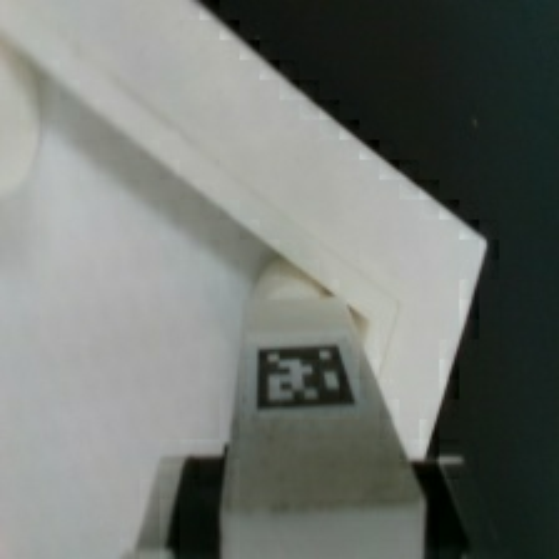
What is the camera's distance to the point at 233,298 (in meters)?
0.146

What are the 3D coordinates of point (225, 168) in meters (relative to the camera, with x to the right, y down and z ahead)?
(-0.017, -0.017, 0.115)

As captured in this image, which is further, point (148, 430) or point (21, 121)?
point (148, 430)

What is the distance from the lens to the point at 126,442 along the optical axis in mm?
154

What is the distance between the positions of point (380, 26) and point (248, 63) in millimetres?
54

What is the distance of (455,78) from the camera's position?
0.140 metres

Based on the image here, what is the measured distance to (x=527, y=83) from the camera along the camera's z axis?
0.141m

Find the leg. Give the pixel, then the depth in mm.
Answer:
[285,280], 125 mm

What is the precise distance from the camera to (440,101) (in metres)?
0.141

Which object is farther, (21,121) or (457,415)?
(457,415)

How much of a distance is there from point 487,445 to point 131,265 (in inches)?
5.65

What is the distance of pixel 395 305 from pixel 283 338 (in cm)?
4.3

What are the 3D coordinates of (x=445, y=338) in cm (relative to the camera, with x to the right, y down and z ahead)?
(5.0, 1.1, 12.1)

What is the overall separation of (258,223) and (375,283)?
0.121 feet

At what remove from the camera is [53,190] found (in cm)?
14.2

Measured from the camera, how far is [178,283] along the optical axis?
0.478 feet

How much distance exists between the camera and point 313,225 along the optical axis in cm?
11.7
